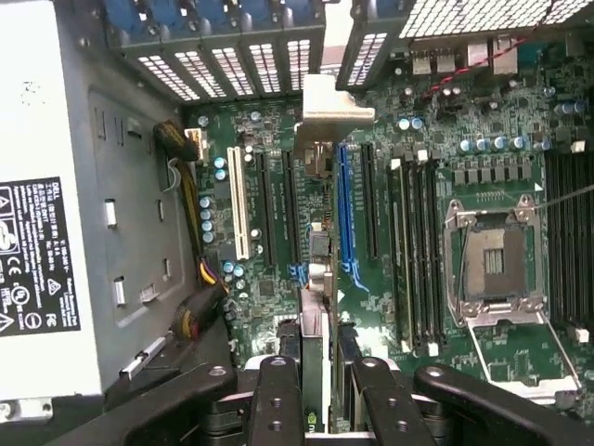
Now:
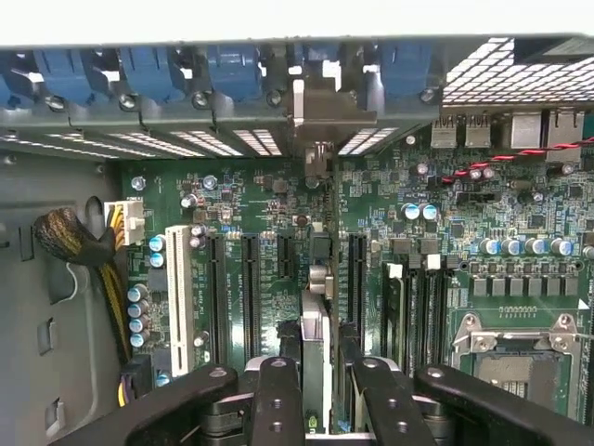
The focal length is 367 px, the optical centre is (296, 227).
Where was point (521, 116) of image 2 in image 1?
[473, 44]
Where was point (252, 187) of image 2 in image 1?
[286, 117]
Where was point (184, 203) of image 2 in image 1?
[237, 133]
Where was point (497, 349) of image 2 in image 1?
[477, 225]
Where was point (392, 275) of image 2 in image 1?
[393, 167]
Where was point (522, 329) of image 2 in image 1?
[495, 208]
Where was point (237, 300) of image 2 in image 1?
[280, 203]
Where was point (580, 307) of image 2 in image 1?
[536, 189]
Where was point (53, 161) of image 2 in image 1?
[156, 93]
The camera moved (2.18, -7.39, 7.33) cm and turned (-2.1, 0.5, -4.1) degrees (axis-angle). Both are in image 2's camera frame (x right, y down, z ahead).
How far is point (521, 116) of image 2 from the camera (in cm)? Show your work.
Match in image 1: (473, 44)
Lens distortion: small
With the camera's turn undone = (473, 44) rotated by (2.1, -0.5, 4.1) degrees = (486, 41)
Shift in y = 41 − 116 = -75 px
Pixels from centre = 41 − 227 = -186 px
Depth = (focal length × move down − pixels from centre × move ahead) ÷ shift = (367 × (-7.39) − (-186) × 7.33) ÷ (-75) = (-2712.13 − (-1363.38)) ÷ (-75) = -1348.75 ÷ (-75) = 18.0 cm
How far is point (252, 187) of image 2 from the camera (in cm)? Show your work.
Match in image 1: (286, 117)
Lens distortion: small
With the camera's turn undone = (286, 117) rotated by (2.1, -0.5, 4.1) degrees = (291, 102)
Shift in y = 102 − 187 = -85 px
Pixels from centre = 102 − 227 = -125 px
Depth = (focal length × move down − pixels from centre × move ahead) ÷ shift = (367 × (-7.39) − (-125) × 7.33) ÷ (-85) = (-2712.13 − (-916.25)) ÷ (-85) = -1795.88 ÷ (-85) = 21.1 cm
